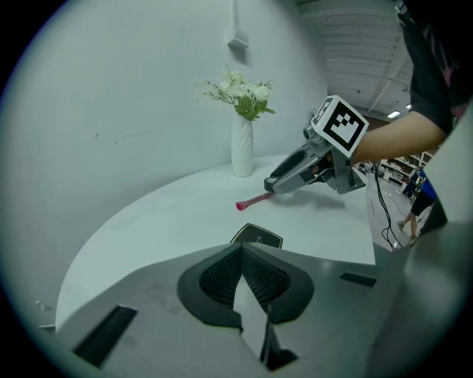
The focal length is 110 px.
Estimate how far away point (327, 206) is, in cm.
22.2
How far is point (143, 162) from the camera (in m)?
0.289
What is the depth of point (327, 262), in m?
0.057
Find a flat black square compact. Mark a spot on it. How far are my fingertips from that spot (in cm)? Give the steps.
Where the fingertips would meet: at (245, 240), depth ~ 11.0 cm
Flat black square compact: at (256, 238), depth ~ 15.2 cm
Ahead = object depth - fingertip depth = 15.2 - 11.0 = 4.2 cm
Right of the fingertips ~ 1.9 cm
Down from the fingertips ~ 1.8 cm
Straight-line distance = sqrt(ahead**2 + right**2 + down**2) = sqrt(4.2**2 + 1.9**2 + 1.8**2) = 4.9 cm
